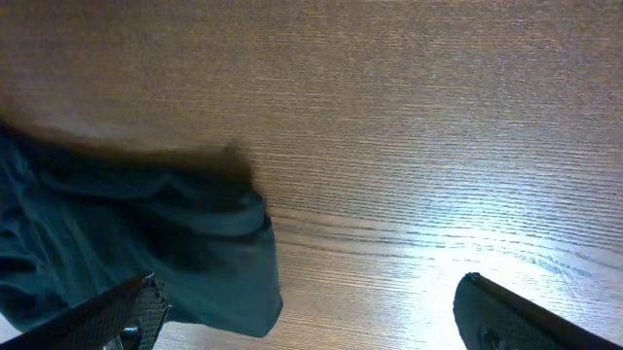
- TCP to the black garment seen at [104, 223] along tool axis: 4.0 inches
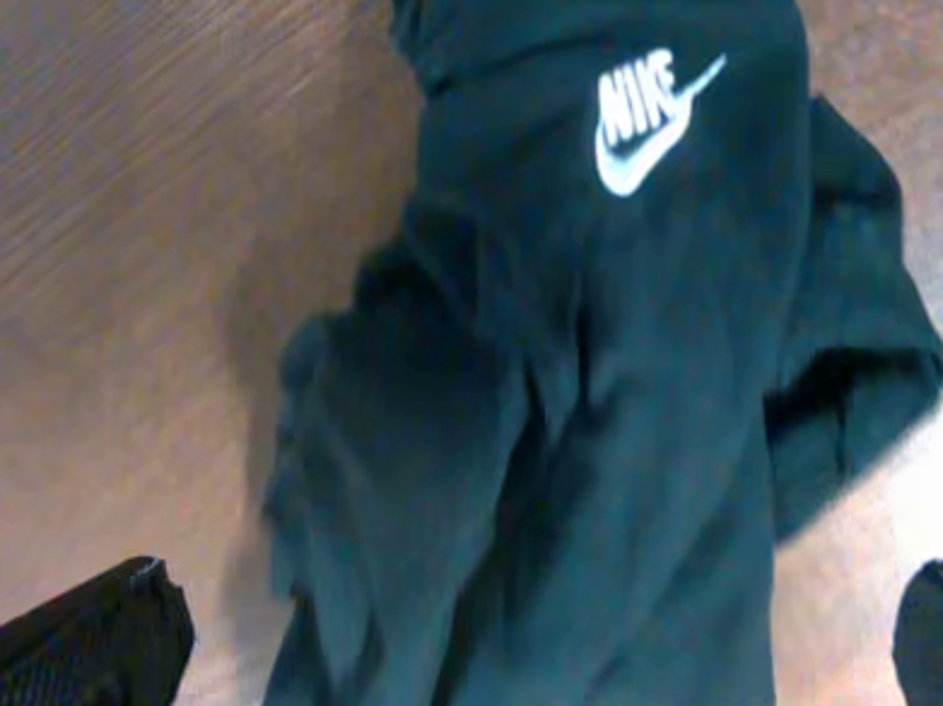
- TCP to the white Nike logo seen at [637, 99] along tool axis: 4.0 inches
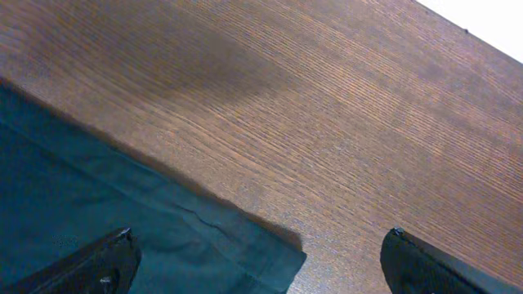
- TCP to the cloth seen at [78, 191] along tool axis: 4.0 inches
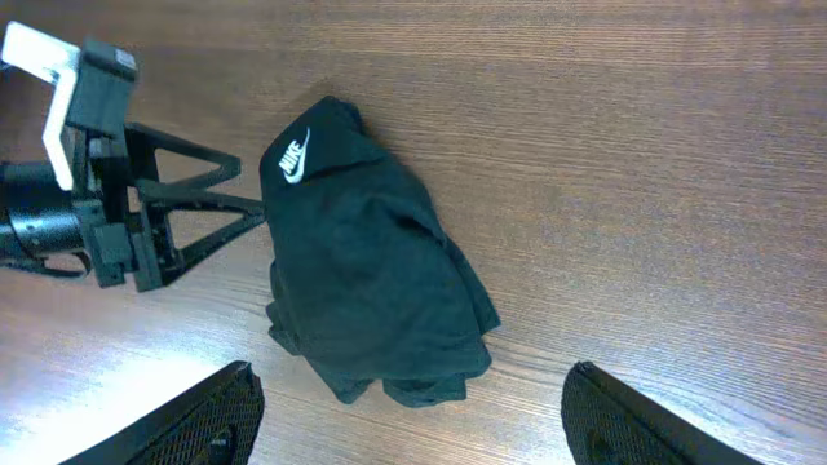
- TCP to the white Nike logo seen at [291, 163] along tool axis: 10.9 inches
